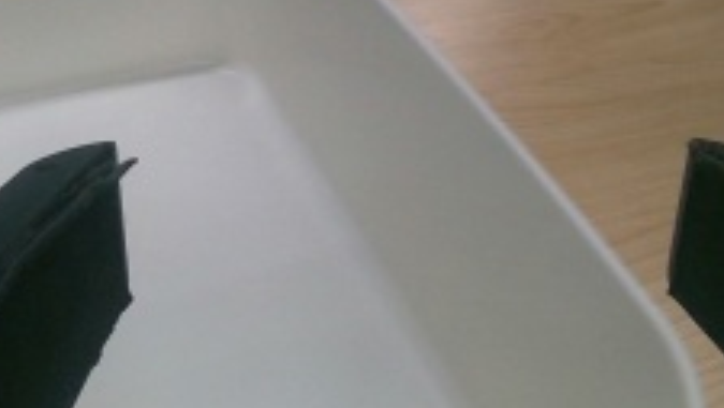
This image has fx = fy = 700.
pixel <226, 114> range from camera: 32.5cm.
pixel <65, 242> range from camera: 7.7cm.
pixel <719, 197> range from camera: 9.1cm.
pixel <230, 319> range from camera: 25.6cm.
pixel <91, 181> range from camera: 8.5cm.
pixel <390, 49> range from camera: 23.8cm.
